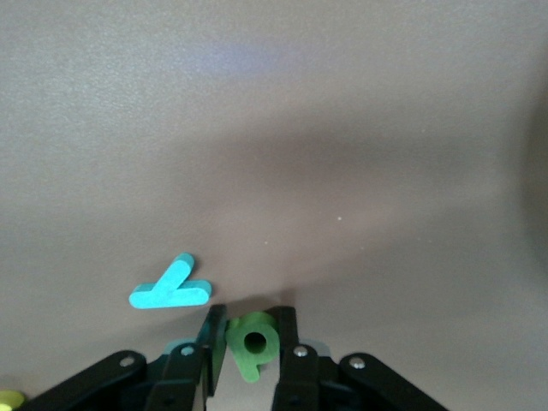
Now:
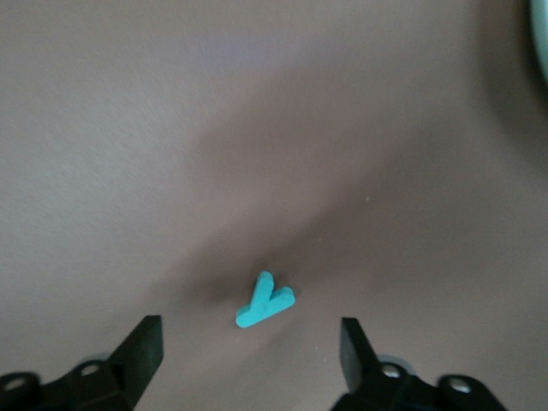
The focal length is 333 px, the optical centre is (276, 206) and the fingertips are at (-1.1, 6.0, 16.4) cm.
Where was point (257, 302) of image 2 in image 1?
[162, 285]
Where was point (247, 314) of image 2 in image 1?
[145, 294]
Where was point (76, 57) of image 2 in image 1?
out of view
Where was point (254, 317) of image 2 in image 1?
[152, 301]
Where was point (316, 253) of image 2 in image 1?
[256, 255]
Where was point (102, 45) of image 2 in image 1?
out of view
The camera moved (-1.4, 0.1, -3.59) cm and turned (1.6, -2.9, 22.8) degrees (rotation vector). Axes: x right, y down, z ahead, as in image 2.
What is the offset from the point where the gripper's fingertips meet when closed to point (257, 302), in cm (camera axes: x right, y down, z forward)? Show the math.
In image 1: (162, 285)
Lens distortion: small
Without the rotation = (162, 285) rotated by (-1.6, 2.9, -22.8) degrees = (220, 328)
Parallax in x = 220 - 257 = -37 px
Pixels from centre = 220 - 276 = -56 px
Depth = (focal length × move right - pixels from centre × move ahead) / parallax = (333 × (-1.4) - (-56) × (-3.59)) / (-37) = (-466.2 - 201.04) / (-37) = -667.24 / (-37) = 18.0 cm
Right of the camera = (x - centre x) × depth / focal length = (257 - 276) × 18.0 / 333 = -1.0 cm
Down from the camera = (y - centre y) × depth / focal length = (302 - 206) × 18.0 / 333 = 5.2 cm
From the fingertips = (right, down, depth) - fingertips = (-1.0, 5.2, 18.0) - (-1.1, 6.0, 16.4) = (0.1, -0.8, 1.6) cm
Between the fingers? no
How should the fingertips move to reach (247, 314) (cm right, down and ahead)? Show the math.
In image 1: (145, 294)
Lens distortion: small
Without the rotation = (145, 294) rotated by (-1.6, 2.9, -22.8) degrees = (208, 343)
Parallax in x = 208 - 247 = -39 px
Pixels from centre = 208 - 276 = -68 px
Depth = (focal length × move right - pixels from centre × move ahead) / parallax = (333 × (-1.4) - (-68) × (-3.59)) / (-39) = (-466.2 - 244.12) / (-39) = -710.32 / (-39) = 18.2 cm
Right of the camera = (x - centre x) × depth / focal length = (247 - 276) × 18.2 / 333 = -1.6 cm
Down from the camera = (y - centre y) × depth / focal length = (314 - 206) × 18.2 / 333 = 5.9 cm
From the fingertips = (right, down, depth) - fingertips = (-1.6, 5.9, 18.2) - (-1.1, 6.0, 16.4) = (-0.5, -0.1, 1.8) cm
Between the fingers? no
